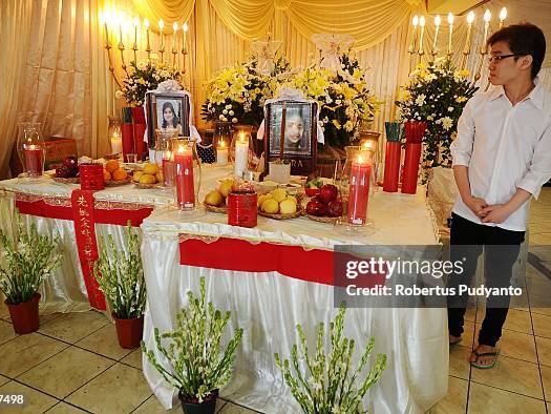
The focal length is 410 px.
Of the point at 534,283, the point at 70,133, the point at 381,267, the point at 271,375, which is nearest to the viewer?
the point at 381,267

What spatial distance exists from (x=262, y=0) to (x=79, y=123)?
3.92 meters

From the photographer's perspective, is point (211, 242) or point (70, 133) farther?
point (70, 133)

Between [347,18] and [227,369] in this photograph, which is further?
[347,18]

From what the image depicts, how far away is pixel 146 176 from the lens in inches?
85.6

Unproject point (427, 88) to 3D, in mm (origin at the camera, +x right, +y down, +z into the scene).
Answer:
(991, -769, 2690)

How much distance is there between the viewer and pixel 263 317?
1.75m

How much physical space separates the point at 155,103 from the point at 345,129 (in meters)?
1.21

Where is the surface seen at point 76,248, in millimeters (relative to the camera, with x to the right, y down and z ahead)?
(-1137, 236, 2357)

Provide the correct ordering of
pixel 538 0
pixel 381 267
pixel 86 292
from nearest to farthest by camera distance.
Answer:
pixel 381 267 < pixel 86 292 < pixel 538 0

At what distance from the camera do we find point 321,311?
1599 millimetres

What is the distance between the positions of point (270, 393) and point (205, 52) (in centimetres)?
522

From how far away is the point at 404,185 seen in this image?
218cm

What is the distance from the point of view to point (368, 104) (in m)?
2.94

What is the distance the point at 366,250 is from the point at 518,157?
0.94 meters

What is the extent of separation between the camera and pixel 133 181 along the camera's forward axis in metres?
2.21

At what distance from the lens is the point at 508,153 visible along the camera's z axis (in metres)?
1.83

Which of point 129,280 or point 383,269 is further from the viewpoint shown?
point 129,280

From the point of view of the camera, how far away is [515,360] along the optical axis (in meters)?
2.23

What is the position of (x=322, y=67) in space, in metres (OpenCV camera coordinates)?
(0.33, -0.96, 2.86)

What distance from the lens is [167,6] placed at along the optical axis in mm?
5017

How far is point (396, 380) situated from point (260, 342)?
583mm

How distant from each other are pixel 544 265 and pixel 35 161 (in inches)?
161
